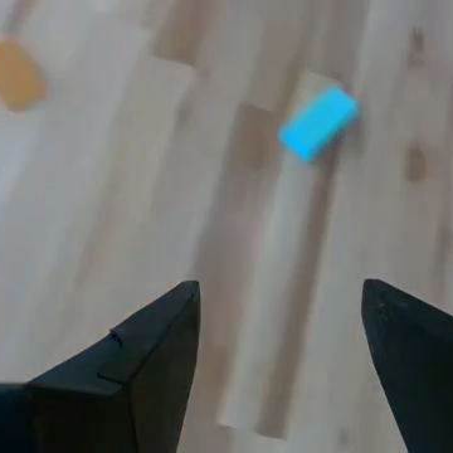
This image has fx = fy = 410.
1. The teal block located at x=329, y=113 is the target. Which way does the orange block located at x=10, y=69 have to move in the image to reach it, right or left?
Right
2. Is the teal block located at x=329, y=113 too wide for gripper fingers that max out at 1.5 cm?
Yes
